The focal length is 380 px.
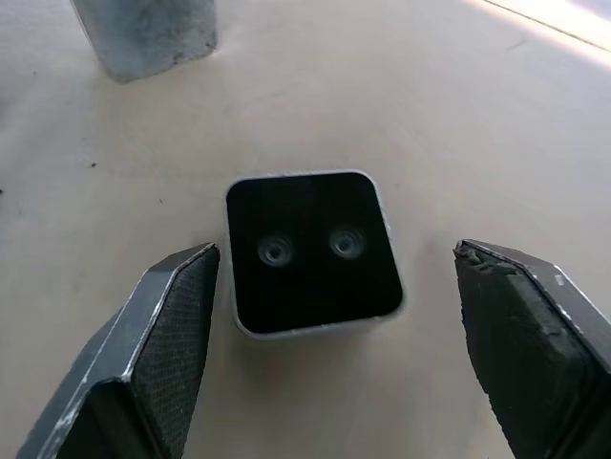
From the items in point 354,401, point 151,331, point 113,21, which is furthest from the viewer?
point 113,21

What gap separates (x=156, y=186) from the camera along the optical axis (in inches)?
4.72

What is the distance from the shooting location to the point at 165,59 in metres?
0.140

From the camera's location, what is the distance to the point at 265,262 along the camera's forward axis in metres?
0.094

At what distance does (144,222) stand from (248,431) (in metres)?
0.067

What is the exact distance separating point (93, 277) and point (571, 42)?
9.19 inches

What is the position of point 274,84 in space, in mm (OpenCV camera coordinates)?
(-11, -57, 146)

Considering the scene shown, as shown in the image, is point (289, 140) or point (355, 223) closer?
point (355, 223)

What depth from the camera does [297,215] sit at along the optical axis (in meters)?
0.102

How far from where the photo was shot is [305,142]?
13.4cm

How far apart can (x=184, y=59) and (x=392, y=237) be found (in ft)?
0.343

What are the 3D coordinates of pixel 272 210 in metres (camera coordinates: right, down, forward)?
(-0.008, -0.005, 0.101)

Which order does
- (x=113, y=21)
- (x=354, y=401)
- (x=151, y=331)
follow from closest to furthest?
1. (x=151, y=331)
2. (x=354, y=401)
3. (x=113, y=21)

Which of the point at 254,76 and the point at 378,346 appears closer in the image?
the point at 378,346

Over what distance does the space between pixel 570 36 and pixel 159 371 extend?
0.234 m

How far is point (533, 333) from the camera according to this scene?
0.212 ft

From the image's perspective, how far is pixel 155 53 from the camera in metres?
0.135

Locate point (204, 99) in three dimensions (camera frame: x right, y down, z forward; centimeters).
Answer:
(-3.6, -4.8, 13.9)

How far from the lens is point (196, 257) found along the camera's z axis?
83 mm

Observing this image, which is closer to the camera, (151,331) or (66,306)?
(151,331)

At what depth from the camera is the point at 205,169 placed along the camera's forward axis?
0.125 meters

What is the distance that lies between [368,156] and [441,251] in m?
0.042
